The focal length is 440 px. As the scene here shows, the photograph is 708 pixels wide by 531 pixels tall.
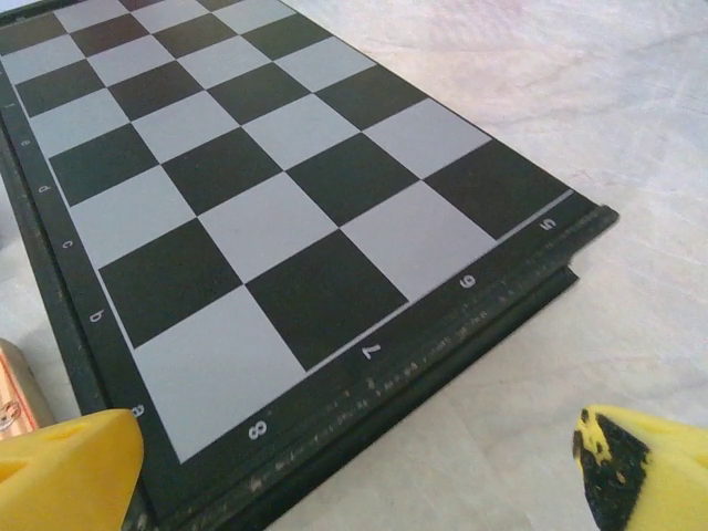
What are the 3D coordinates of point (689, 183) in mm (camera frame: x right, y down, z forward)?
(172, -42, 217)

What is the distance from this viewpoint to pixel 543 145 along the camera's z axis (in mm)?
240

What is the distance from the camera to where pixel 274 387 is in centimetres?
12.6

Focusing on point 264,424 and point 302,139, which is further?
point 302,139

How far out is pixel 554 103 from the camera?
0.261 m

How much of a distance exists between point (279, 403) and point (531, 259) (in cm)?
9.4

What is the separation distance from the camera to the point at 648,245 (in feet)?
0.644

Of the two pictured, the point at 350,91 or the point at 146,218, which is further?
the point at 350,91

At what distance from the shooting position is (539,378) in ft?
0.537

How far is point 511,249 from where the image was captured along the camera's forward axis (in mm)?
149

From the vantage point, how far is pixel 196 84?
223 millimetres

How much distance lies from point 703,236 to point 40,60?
0.362 m

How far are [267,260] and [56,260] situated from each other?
80 mm

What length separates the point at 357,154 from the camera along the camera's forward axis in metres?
0.183

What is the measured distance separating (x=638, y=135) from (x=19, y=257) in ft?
1.101

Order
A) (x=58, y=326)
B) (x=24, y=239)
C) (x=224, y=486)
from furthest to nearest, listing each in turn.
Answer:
(x=24, y=239) → (x=58, y=326) → (x=224, y=486)

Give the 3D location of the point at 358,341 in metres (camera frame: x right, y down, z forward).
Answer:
(0.003, 0.023, 0.133)
